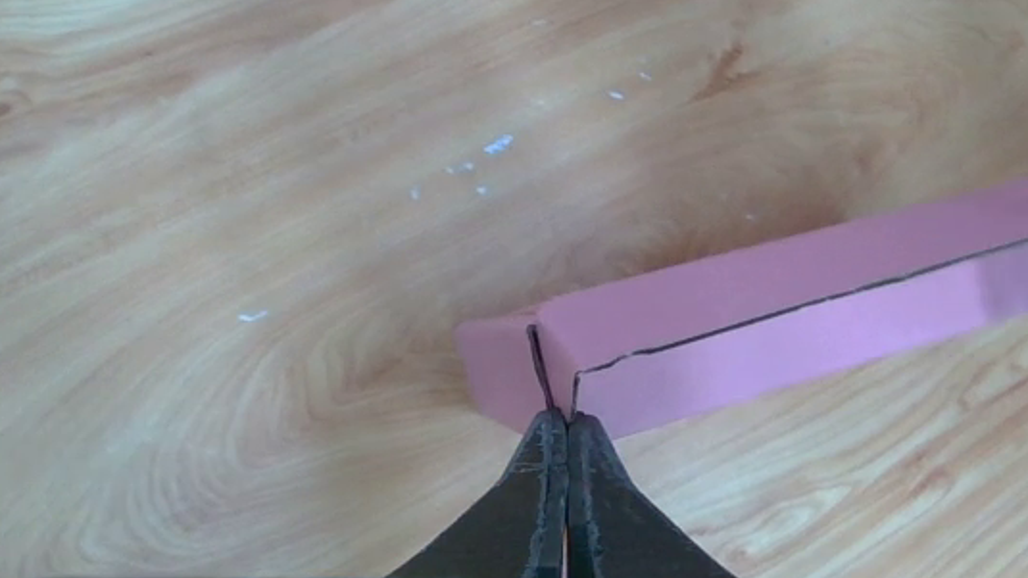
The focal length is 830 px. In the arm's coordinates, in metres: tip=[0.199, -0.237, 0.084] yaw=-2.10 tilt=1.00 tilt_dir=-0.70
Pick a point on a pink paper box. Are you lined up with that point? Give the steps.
Pink paper box: at (675, 340)
Where the gripper would land, going straight down: (495, 421)
Error right in the picture ≈ 0.014 m
Error up in the picture ≈ 0.015 m
Picture right, in the arm's axes = (cos(yaw), sin(yaw)) = (cos(-2.10), sin(-2.10)) = (-0.505, -0.863)
Picture up, in the arm's axes = (-sin(yaw), cos(yaw)) = (0.863, -0.505)
Move = error right * picture right + error up * picture up = 0.014 * (-0.505, -0.863) + 0.015 * (0.863, -0.505) = (0.006, -0.020) m
Target = tip + move = (0.199, -0.237) + (0.006, -0.020) = (0.205, -0.257) m
Distance to move = sqrt(0.006^2 + (-0.020)^2) = 0.021 m
Lined up (within 0.02 m)? 0.021 >= 0.02, so no
